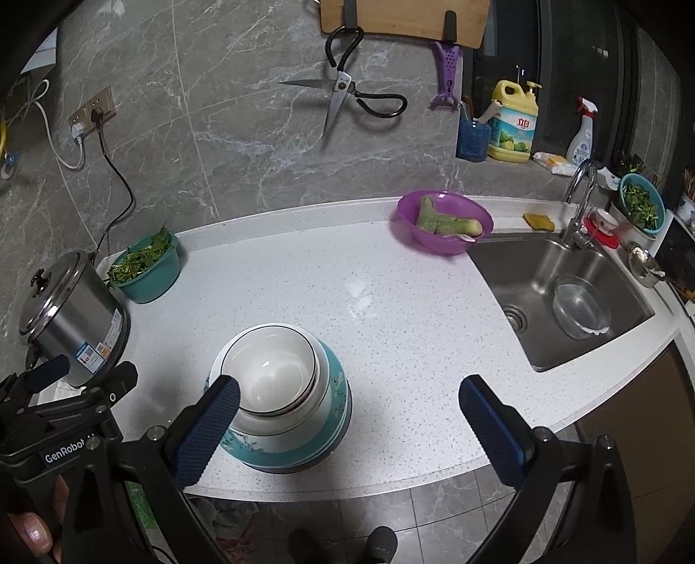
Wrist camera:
Question: Find the distance between point (514, 216) and the camera. Report lengths in m. Digits only.
Answer: 0.694

Question: Point (491, 280) closer than 0.3 m to the lens?
Answer: no

Question: Which is at less depth: point (273, 459) or point (412, 76)?
Answer: point (273, 459)

Question: Give me the range from the camera to point (309, 306). Report lengths in m. Digits only.
Answer: 0.488

Question: Give the range difference of point (546, 263) relative to point (511, 403). Report lengths in m. Digits only.
Answer: 0.387

